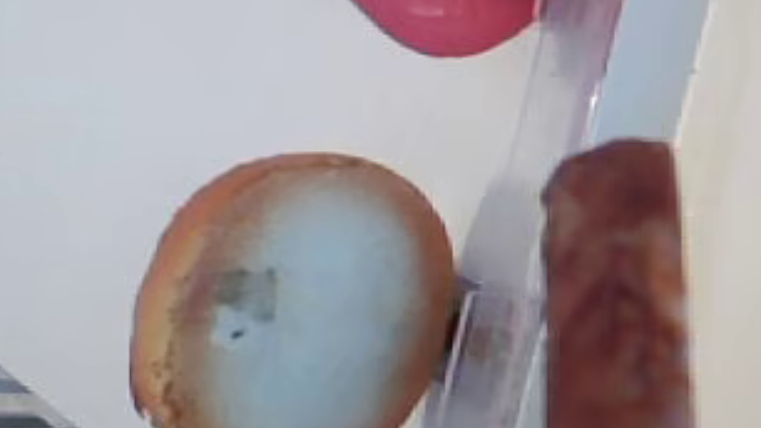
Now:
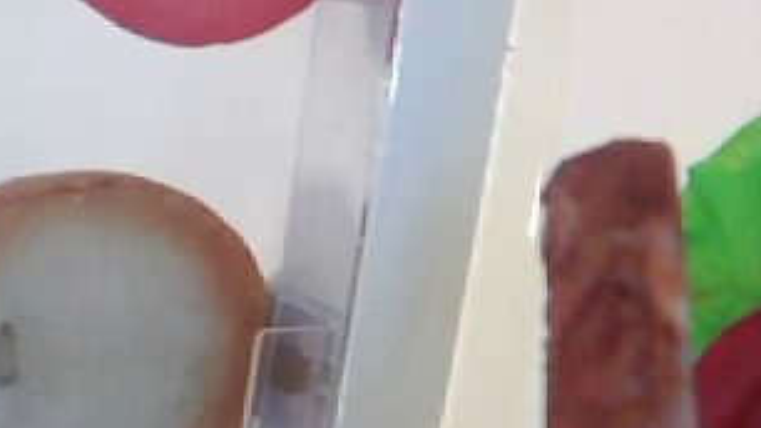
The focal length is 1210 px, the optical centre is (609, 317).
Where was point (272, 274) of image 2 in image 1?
[459, 256]
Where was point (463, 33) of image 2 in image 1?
[660, 56]
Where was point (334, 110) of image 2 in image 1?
[528, 120]
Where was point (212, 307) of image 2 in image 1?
[416, 277]
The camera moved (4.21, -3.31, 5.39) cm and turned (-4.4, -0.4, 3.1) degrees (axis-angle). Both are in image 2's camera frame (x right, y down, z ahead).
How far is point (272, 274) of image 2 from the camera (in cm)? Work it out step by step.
Same point in image 1: (459, 256)
Lens distortion: small
Corrected for the turn = (459, 256) rotated by (4.4, 0.4, -3.1) degrees = (461, 170)
Parallax in x = 461 - 272 = 189 px
Pixels from centre = 461 - 609 = -148 px
Depth = (focal length * move right - pixels from centre * move ahead) / parallax = (1210 * 4.21 - (-148) * 5.39) / 189 = (5094.1 - (-797.72)) / 189 = 5891.82 / 189 = 31.2 cm
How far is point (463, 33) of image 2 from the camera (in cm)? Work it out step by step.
Same point in image 1: (660, 56)
Lens distortion: small
Corrected for the turn = (660, 56) rotated by (4.4, 0.4, -3.1) degrees = (653, -46)
Parallax in x = 653 - 463 = 190 px
Pixels from centre = 653 - 609 = 44 px
Depth = (focal length * move right - pixels from centre * move ahead) / parallax = (1210 * 4.21 - 44 * 5.39) / 190 = (5094.1 - 237.16) / 190 = 4856.94 / 190 = 25.6 cm
